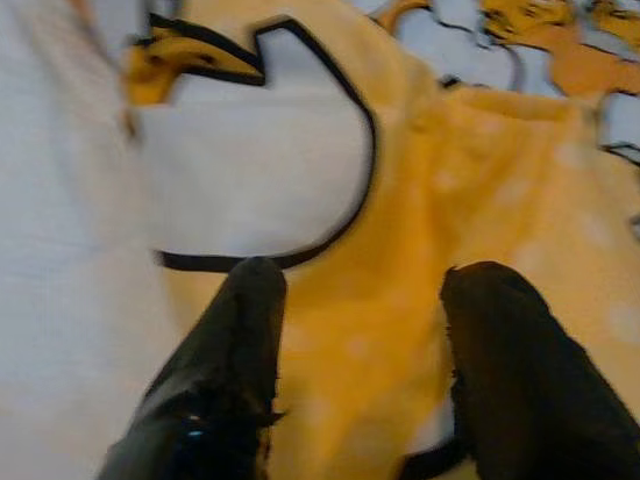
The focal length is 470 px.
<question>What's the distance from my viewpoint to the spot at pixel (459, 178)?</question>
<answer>The camera's distance to the spot at pixel (459, 178) comes out to 20.7 cm.</answer>
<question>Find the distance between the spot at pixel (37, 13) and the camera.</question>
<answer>Measured from the camera, the spot at pixel (37, 13) is 30.6 cm away.</answer>
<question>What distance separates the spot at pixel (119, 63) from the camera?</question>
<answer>The distance between the lens and the spot at pixel (119, 63) is 22.4 cm.</answer>
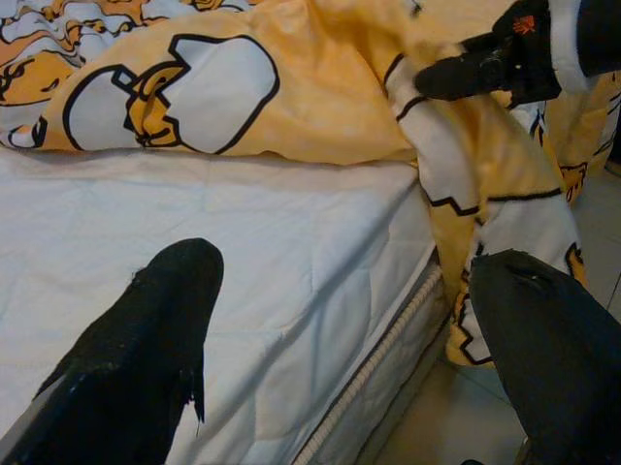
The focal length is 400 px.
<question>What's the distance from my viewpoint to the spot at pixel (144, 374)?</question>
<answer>The camera's distance to the spot at pixel (144, 374) comes out to 6.3 cm.</answer>
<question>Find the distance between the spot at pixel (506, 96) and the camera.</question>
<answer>Measured from the camera, the spot at pixel (506, 96) is 32.1 cm away.</answer>
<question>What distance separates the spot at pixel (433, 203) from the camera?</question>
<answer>The distance between the lens and the spot at pixel (433, 203) is 36.1 cm.</answer>
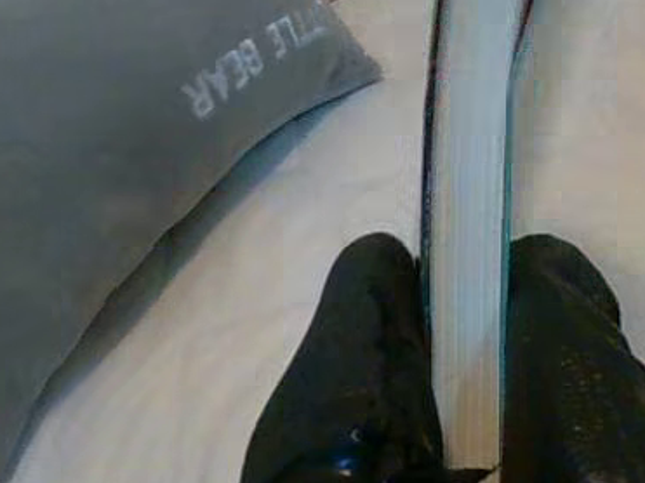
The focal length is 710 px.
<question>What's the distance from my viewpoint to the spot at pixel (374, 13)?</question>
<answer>The camera's distance to the spot at pixel (374, 13) comes out to 63.7 cm.</answer>
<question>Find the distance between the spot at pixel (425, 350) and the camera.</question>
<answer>Measured from the camera, the spot at pixel (425, 350) is 7.4 cm away.</answer>
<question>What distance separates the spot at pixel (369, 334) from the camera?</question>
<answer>The distance between the lens and the spot at pixel (369, 334) is 7.2 cm.</answer>
